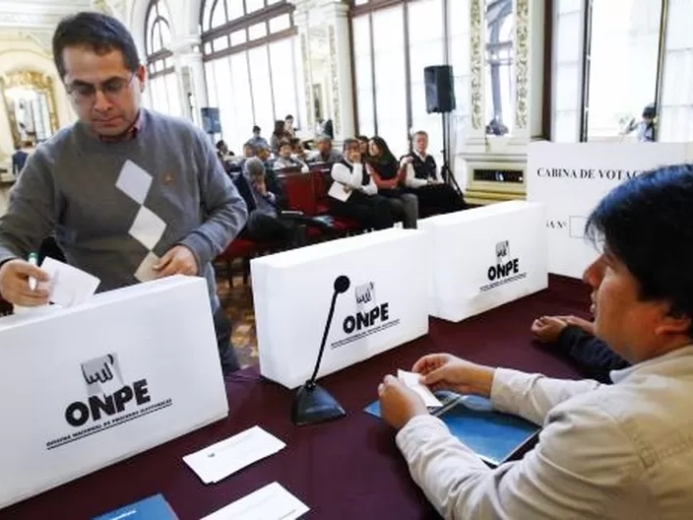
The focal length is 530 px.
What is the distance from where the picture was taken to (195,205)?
4.23 feet

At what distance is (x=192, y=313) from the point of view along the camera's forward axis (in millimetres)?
905

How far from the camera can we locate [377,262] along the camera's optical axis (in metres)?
1.11

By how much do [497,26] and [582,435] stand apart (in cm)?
595

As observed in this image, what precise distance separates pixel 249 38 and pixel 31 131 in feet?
26.5

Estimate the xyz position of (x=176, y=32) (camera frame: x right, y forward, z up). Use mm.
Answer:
(-3490, 10987, 4668)

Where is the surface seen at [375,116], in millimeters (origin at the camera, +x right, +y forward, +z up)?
(414, 7559, 2033)

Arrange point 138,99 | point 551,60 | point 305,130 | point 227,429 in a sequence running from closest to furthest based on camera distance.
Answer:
point 227,429, point 138,99, point 551,60, point 305,130

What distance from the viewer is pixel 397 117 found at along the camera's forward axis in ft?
23.9

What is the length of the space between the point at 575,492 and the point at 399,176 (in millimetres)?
5135

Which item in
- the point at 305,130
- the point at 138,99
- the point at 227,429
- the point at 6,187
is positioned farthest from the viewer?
the point at 6,187

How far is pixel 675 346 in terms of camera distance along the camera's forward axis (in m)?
0.58

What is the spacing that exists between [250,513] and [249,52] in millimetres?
10012

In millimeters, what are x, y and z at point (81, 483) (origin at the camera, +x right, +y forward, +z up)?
(-403, 813, -339)

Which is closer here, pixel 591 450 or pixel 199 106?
pixel 591 450

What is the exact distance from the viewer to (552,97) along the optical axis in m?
5.41

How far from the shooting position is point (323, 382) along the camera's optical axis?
1065 millimetres

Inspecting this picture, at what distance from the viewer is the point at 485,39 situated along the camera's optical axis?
5.70 m

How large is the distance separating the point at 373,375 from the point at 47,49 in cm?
1586

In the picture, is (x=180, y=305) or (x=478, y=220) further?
(x=478, y=220)

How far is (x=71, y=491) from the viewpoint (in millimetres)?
794

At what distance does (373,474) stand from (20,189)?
36.4 inches
